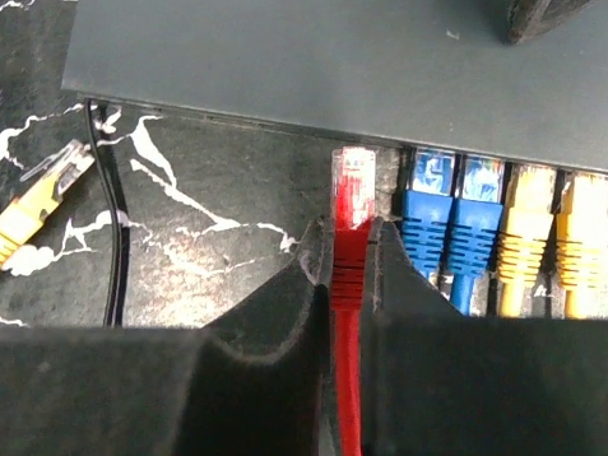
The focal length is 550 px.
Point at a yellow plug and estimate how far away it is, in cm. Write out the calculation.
Location: (528, 218)
Opposite edges: (502, 238), (545, 244)
Size in the image = sqrt((545 - 502)^2 + (244 - 238)^2) = 43 px
True size: about 1.3 cm
Depth = focal length * true size / size in the image = 550 * 1.3 / 43 = 16.6 cm
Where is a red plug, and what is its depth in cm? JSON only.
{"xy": [351, 161], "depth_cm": 15.5}
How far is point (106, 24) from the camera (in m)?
0.141
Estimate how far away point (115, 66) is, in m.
0.140
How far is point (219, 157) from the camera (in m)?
0.166
